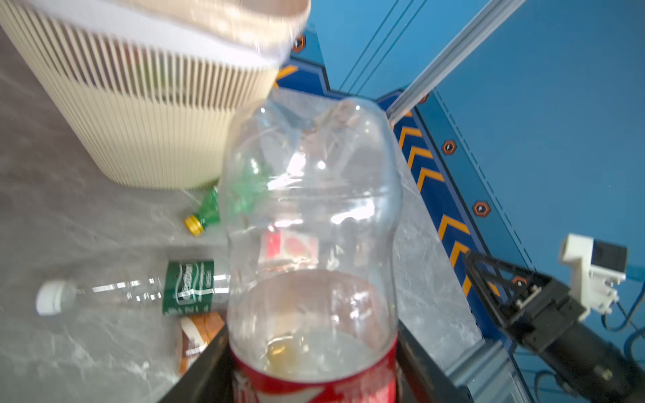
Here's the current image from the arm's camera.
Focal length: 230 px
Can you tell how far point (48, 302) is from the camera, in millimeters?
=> ~236 millimeters
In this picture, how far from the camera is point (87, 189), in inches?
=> ~12.8 inches
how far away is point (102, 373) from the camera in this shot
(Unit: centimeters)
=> ~26.3 centimeters
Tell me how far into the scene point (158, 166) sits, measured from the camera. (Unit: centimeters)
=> ~30.8 centimeters
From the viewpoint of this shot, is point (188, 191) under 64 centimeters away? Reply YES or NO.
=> YES
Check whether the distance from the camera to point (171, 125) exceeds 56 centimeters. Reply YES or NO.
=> NO
